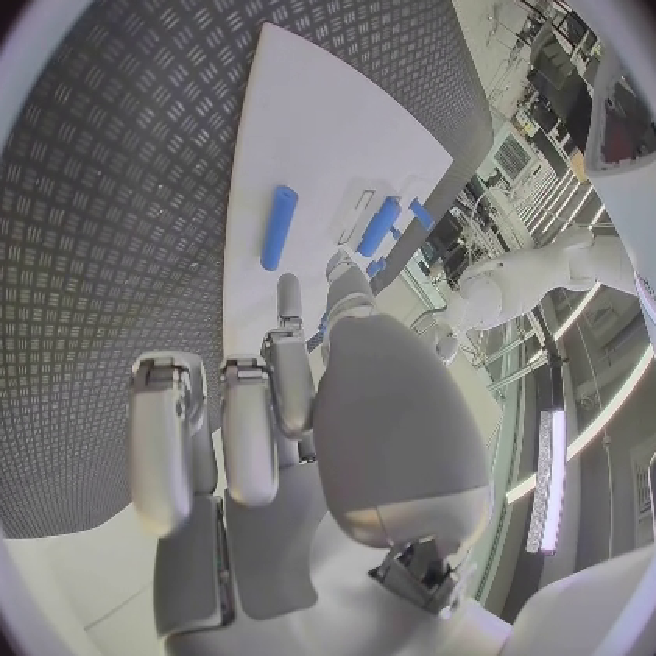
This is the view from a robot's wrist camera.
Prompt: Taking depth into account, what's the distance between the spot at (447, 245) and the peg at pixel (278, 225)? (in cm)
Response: 181.6 centimetres

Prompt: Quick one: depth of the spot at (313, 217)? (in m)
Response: It's 0.172 metres away.

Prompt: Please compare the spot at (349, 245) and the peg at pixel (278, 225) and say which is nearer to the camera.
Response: The peg at pixel (278, 225) is nearer.

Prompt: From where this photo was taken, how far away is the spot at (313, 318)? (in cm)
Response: Around 37.8 centimetres.

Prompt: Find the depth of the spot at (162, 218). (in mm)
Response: 82 millimetres or so.

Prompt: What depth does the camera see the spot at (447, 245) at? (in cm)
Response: Roughly 153.5 centimetres from the viewpoint.

